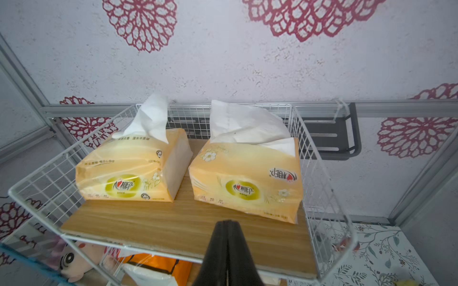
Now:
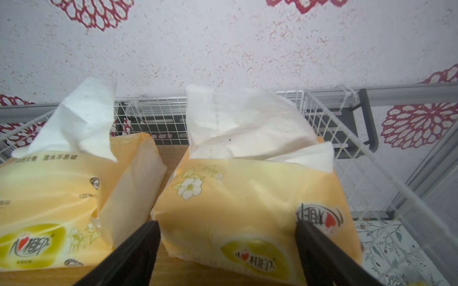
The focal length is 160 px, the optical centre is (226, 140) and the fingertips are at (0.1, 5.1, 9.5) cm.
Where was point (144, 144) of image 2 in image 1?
[181, 135]
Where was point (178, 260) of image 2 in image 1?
[201, 202]
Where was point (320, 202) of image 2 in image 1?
[285, 168]
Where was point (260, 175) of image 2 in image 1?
[250, 152]
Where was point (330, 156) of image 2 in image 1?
[293, 146]
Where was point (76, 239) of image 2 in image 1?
[146, 184]
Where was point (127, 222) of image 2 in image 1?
[173, 178]
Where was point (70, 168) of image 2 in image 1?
[146, 144]
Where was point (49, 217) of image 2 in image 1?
[132, 171]
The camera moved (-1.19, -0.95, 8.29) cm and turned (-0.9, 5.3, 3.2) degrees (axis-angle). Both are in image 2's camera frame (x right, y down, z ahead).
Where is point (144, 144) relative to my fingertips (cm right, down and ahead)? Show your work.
In image 1: (181, 135)
Lens distortion: small
With the camera's turn undone = (181, 135) rotated by (0.9, -5.3, -3.2) degrees = (164, 135)
Shift in x = 164 - 144 = 20 px
Pixels from centre = 164 - 226 = -62 px
Depth = (focal length * move right - pixels from centre * move ahead) / shift = (160 * (-1.19) - (-62) * 8.29) / 20 = (-190.4 - (-513.98)) / 20 = 323.58 / 20 = 16.2 cm
Right of the camera = (x - centre x) * depth / focal length = (144 - 226) * 16.2 / 160 = -8.3 cm
Down from the camera = (y - centre y) * depth / focal length = (144 - 140) * 16.2 / 160 = 0.4 cm
From the fingertips = (right, down, depth) - fingertips = (-8.3, 0.4, 16.2) - (0.1, 5.1, 9.5) = (-8.4, -4.7, 6.7) cm
Is that point where the fingertips would close? no
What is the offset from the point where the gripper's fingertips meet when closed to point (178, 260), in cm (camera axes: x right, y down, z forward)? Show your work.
In image 1: (201, 202)
Lens distortion: small
With the camera's turn undone = (201, 202) rotated by (0.9, -5.3, -3.2) degrees = (189, 202)
Shift in y = 202 - 260 = -58 px
Pixels from centre = 202 - 140 = 62 px
Depth = (focal length * move down - pixels from centre * move ahead) / shift = (160 * (-0.95) - 62 * 8.29) / (-58) = (-152 - 513.98) / (-58) = -665.98 / (-58) = 11.5 cm
Right of the camera: about -3.5 cm
Down from the camera: about 8.0 cm
From the fingertips = (right, down, depth) - fingertips = (-3.5, 8.0, 11.5) - (0.1, 5.1, 9.5) = (-3.6, 2.9, 2.0) cm
Is that point where the fingertips would close? no
